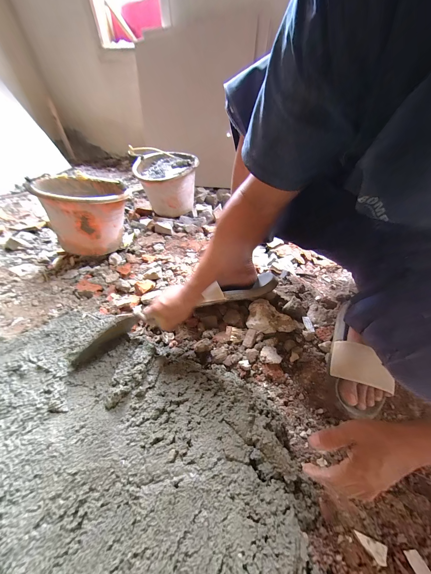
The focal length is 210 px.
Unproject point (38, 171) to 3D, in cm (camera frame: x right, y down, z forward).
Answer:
(-135.9, -88.3, 158.5)

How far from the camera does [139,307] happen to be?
22.22 inches

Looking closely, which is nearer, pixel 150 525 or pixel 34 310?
pixel 150 525

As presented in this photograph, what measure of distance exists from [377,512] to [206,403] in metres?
0.291

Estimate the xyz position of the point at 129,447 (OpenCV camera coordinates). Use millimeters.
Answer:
(-141, 264, 340)

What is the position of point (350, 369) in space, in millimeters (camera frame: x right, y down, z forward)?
(262, 161, 402)

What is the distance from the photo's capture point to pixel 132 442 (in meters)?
0.345

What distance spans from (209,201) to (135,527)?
1.078m

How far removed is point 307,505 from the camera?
1.006ft

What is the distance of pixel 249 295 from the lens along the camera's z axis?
1.657 ft

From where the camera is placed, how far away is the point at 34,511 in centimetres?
28.9

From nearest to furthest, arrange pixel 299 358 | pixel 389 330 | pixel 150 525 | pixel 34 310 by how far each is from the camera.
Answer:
1. pixel 389 330
2. pixel 150 525
3. pixel 299 358
4. pixel 34 310

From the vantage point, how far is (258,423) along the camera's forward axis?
35.4cm

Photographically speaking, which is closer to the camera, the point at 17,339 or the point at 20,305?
the point at 17,339

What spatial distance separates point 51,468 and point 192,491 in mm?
220

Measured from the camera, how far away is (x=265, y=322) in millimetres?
484

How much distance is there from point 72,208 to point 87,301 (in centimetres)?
25.5

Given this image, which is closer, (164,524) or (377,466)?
(377,466)

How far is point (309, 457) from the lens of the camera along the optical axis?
1.152 feet

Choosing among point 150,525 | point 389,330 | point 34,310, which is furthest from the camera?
point 34,310

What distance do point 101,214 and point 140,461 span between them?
23.48 inches

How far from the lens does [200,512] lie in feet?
0.938

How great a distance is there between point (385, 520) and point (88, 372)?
54.5 centimetres
